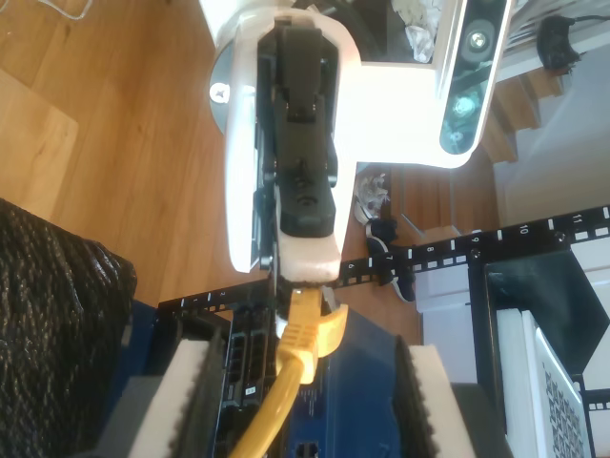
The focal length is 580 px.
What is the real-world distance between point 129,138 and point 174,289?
1.646 ft

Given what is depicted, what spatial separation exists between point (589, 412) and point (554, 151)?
3055 millimetres

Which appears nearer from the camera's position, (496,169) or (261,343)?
(261,343)

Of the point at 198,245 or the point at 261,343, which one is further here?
the point at 198,245

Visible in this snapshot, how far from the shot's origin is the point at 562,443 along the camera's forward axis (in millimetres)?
549

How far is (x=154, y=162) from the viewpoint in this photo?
1.916 meters

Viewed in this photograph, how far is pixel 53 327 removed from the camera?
569 millimetres

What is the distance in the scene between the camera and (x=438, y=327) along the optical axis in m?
3.222

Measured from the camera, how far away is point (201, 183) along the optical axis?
209.1 cm

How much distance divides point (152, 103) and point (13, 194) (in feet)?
4.470

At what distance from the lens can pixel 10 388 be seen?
20.64 inches

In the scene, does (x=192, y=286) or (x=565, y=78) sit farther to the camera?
(x=565, y=78)

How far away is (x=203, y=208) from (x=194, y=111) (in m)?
0.370

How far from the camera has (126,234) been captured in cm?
176.3

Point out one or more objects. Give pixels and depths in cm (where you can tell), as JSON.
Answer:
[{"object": "boot", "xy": [307, 334]}, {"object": "black numbered rack rail", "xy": [534, 230], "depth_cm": 50.9}, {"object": "cord", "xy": [272, 411]}, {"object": "switch", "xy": [372, 402], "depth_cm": 63.3}]

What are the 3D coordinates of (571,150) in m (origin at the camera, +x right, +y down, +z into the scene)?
(1.528, -0.451, 3.445)

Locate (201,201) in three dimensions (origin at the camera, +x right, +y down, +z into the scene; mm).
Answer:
(-393, -90, 2071)

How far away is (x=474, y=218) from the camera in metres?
3.532
